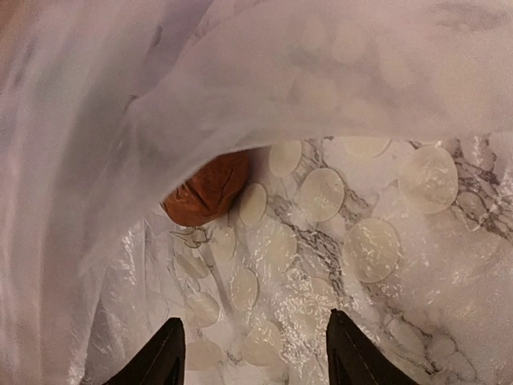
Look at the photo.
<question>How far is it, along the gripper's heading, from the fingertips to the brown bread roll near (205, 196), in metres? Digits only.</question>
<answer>0.104</answer>
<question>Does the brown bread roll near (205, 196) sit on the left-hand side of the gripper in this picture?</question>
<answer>Yes.</answer>
